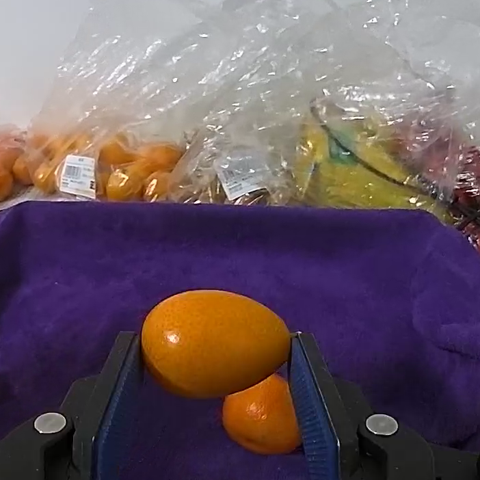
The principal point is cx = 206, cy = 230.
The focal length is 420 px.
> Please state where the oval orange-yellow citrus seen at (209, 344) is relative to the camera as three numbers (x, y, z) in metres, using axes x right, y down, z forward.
-0.001, 0.027, 0.106
